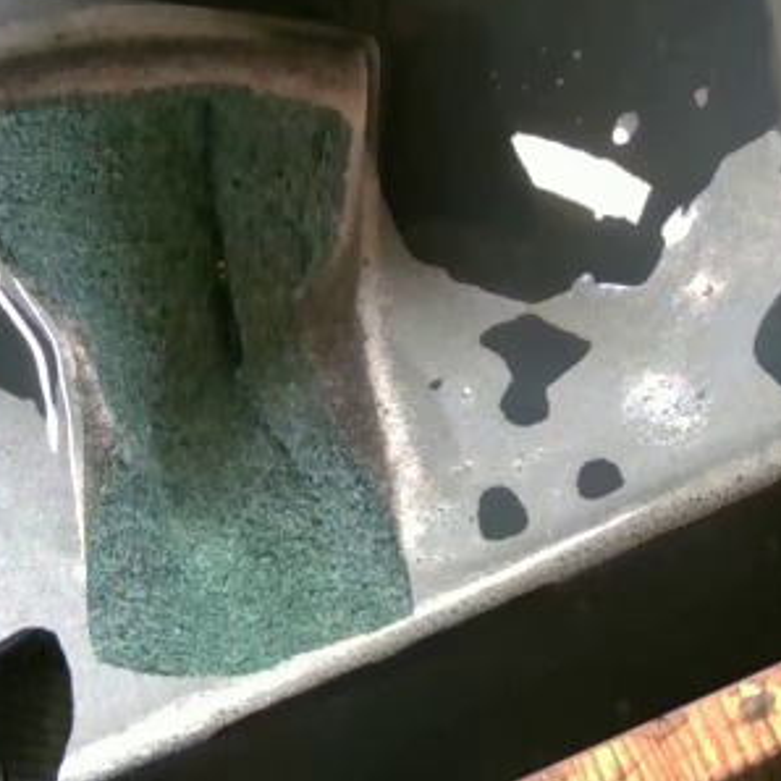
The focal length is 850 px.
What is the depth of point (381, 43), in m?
0.119
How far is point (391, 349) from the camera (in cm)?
14.5
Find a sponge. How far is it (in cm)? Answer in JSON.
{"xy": [145, 137], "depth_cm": 9.4}
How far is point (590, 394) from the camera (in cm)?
16.0
